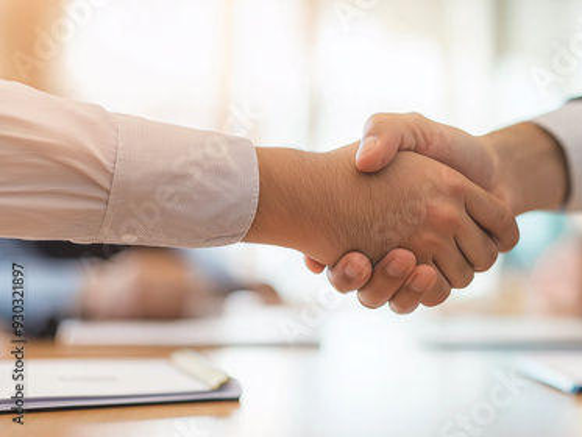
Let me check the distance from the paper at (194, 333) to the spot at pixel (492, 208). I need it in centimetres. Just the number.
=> 33.0
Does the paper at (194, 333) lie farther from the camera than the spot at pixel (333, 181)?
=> yes
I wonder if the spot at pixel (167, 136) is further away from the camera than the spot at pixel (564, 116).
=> no
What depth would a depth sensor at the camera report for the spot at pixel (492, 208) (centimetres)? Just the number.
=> 89.5
